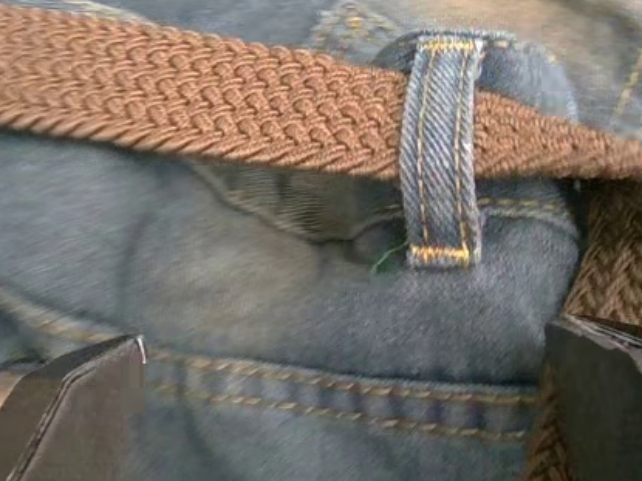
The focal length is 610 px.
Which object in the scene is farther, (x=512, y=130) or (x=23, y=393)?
(x=512, y=130)

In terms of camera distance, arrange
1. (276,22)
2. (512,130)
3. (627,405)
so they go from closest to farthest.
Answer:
(627,405) → (512,130) → (276,22)

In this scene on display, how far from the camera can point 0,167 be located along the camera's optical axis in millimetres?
123

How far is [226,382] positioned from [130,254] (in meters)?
0.032

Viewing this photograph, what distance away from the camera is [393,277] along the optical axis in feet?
0.362

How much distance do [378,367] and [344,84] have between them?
51 millimetres

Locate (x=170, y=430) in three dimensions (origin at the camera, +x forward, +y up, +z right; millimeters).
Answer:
(116, -37, -29)

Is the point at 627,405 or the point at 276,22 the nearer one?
the point at 627,405

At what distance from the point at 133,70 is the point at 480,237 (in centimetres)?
7.4

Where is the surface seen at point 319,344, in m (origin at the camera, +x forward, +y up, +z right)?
(0.112, -0.019, 0.000)

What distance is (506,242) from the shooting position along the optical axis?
0.350ft

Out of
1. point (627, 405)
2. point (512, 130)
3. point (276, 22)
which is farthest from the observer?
point (276, 22)

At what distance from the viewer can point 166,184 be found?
125 mm

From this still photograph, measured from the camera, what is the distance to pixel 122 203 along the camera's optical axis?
0.123 metres

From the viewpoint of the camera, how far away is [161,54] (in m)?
0.123

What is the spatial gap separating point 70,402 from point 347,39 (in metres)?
0.101

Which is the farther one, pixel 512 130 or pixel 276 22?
pixel 276 22

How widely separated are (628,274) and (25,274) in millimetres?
112

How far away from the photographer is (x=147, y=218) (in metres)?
0.123

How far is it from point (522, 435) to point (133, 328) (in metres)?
0.075

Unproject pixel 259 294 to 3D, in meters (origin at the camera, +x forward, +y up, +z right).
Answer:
(0.117, -0.010, -0.012)

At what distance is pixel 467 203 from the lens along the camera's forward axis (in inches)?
4.00

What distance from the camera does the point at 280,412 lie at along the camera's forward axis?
0.112 metres
